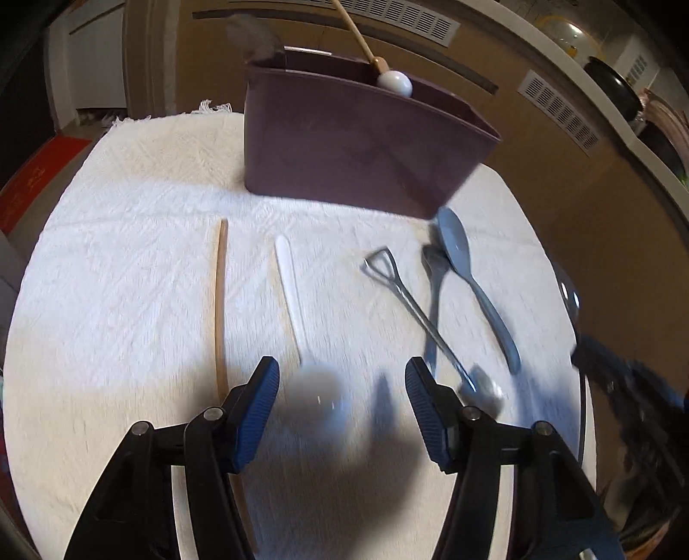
### Guess how far the point at x=328, y=157 is from the lens. Use m. Roughly is fine. Digits only.
0.17

### Depth of the point at x=325, y=411 from the viewer in m? Roughly is fine. Digits only.
0.14

### Depth check: is the point at x=360, y=439 in front of the point at x=553, y=296 from the camera's point of view? (yes/no)
Yes.

### What depth would a depth sensor at the camera report for the point at x=399, y=129 in m? Roughly is fine. Digits only.
0.15

### how far away is the point at x=526, y=244 from the camera in this shot
Use m. Roughly is fine. Digits only.
0.28

### How far does the point at x=308, y=181 lie from the point of view of this shot in m? Roughly is fine. Digits only.
0.19

### Based on this photo, what's the distance between the point at x=325, y=411 and the point at x=399, y=129 in m? Roughly is fine. Digits only.
0.18

### What distance separates the point at x=328, y=157 from the point at x=553, y=296 in m? Roughly is fine. Digits only.
0.30

